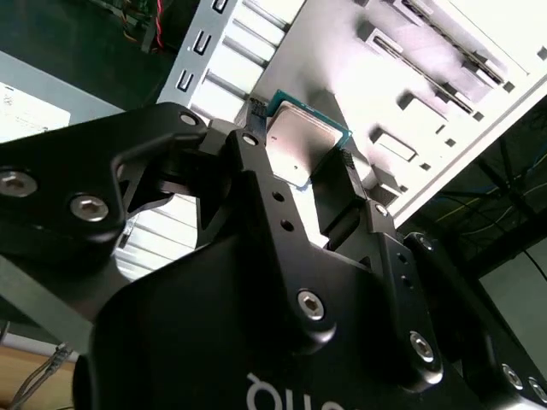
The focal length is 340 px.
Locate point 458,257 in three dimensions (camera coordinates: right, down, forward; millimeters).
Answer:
(872, 251, 1570)

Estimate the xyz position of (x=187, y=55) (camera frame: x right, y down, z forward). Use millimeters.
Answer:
(-43, -76, 171)

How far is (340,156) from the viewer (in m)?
0.15

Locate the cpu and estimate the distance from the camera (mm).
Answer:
(301, 137), 149 mm

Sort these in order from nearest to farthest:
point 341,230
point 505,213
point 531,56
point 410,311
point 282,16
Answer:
1. point 410,311
2. point 341,230
3. point 282,16
4. point 531,56
5. point 505,213

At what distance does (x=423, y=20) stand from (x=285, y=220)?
0.30 metres

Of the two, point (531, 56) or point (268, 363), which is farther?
point (531, 56)

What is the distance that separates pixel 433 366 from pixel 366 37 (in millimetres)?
304

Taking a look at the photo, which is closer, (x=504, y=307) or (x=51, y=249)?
(x=51, y=249)

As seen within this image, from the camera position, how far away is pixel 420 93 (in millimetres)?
358

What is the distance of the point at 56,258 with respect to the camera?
6.3 cm

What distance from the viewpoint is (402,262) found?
100 mm

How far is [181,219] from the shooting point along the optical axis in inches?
18.38

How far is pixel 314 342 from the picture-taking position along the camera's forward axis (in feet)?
0.21

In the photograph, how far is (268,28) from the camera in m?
0.32

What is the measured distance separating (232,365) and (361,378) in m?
0.03

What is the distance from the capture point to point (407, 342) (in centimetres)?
7.3

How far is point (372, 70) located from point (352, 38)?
0.04m
